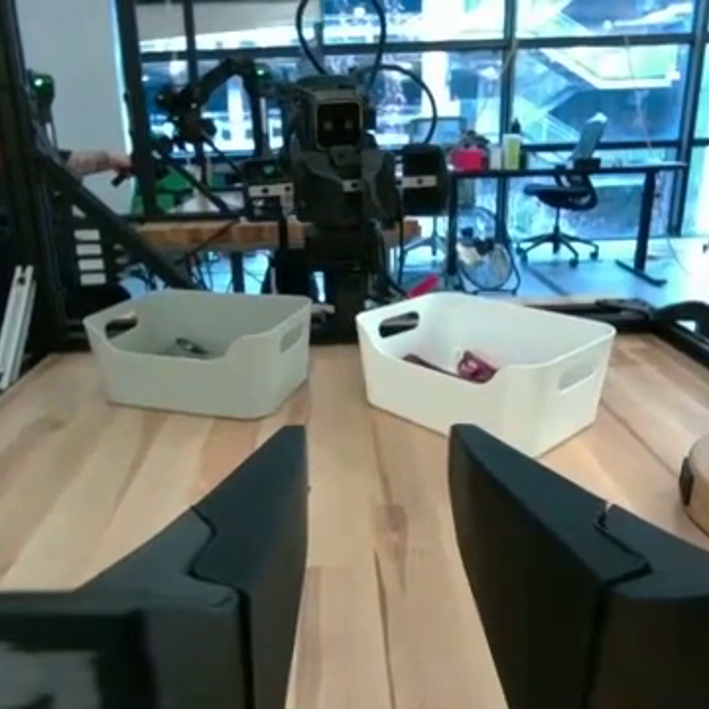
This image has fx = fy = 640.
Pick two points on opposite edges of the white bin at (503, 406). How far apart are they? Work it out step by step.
Real span ≈ 20.4 cm
Opposite edges: (359, 343), (600, 396)
Apparent span = √((600 - 359)² + (396 - 343)²) = 247 px
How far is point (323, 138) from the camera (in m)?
0.602
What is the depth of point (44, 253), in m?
0.722
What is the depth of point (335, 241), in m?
0.722
